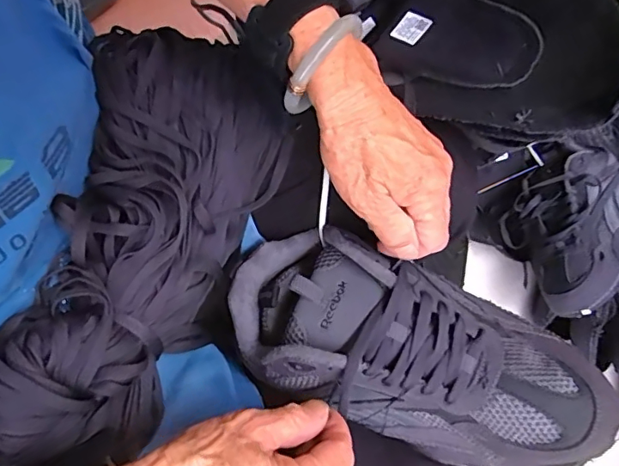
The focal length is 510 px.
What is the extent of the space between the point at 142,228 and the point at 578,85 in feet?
0.995

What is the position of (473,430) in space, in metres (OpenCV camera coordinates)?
(0.103, 0.125, 0.332)

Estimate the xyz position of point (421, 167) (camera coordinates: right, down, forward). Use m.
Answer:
(0.064, -0.038, 0.297)

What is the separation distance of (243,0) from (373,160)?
0.123 m

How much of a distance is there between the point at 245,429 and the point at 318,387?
0.090 meters

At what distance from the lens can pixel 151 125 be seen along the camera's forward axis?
35.3cm

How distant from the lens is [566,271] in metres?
0.640

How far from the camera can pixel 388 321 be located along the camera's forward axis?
0.324 m

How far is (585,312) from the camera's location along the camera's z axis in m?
0.628

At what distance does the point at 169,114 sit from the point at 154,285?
0.403ft

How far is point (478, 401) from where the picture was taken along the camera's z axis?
318 mm

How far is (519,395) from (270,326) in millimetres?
165

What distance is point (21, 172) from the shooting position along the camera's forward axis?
0.257 meters

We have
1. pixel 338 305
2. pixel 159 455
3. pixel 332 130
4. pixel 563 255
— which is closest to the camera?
pixel 159 455

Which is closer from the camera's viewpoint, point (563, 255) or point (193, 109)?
point (193, 109)

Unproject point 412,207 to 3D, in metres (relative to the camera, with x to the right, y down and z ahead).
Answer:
(0.061, -0.015, 0.308)

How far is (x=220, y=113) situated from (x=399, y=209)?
149 mm

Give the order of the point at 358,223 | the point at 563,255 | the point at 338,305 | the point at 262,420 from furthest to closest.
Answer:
the point at 563,255 > the point at 358,223 > the point at 338,305 > the point at 262,420

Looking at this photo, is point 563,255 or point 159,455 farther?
point 563,255

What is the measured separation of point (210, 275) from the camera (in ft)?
1.177

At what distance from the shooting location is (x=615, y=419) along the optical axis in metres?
0.316

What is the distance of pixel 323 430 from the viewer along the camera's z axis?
0.958 ft

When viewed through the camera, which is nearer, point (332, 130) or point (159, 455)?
point (159, 455)
